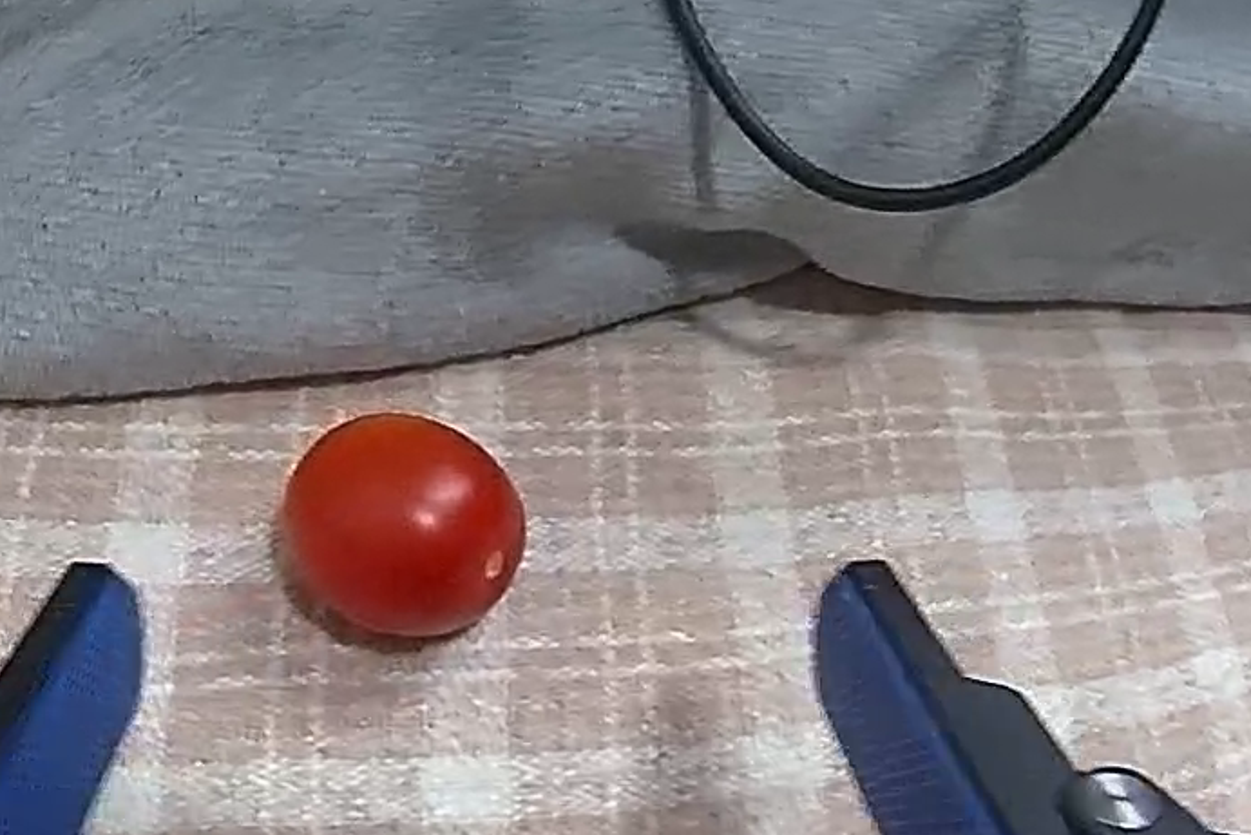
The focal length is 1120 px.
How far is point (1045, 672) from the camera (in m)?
0.165
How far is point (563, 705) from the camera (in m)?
0.152
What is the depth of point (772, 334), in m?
0.200
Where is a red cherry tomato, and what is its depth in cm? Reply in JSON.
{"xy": [404, 526], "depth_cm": 14.0}
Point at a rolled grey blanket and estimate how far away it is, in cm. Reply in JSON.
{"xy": [323, 76], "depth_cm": 16.3}
